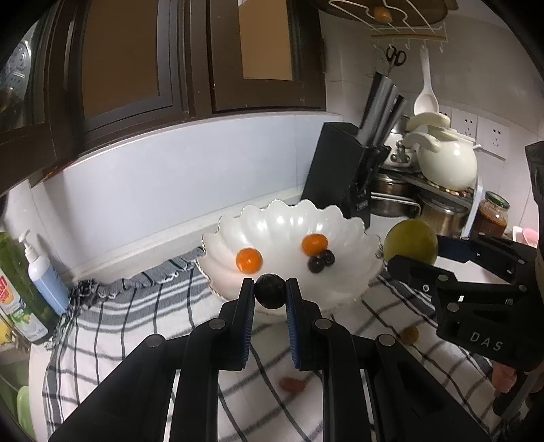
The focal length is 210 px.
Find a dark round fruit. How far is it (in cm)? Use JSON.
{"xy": [270, 291], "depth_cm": 11.3}
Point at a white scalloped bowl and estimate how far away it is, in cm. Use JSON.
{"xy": [350, 235], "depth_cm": 36.1}
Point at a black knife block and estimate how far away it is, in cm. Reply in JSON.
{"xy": [334, 170], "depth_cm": 38.4}
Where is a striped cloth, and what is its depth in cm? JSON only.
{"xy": [112, 326], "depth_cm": 24.7}
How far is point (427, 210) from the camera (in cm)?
39.8
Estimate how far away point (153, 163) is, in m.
0.320
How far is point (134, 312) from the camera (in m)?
0.279
